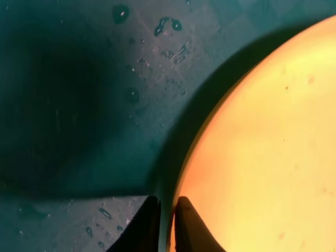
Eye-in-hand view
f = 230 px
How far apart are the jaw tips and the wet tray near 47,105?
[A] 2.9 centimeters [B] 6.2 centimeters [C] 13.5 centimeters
[B]
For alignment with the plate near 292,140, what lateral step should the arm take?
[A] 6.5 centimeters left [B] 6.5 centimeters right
[B]
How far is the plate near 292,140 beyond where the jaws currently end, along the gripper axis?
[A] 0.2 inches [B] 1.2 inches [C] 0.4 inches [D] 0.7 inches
[B]
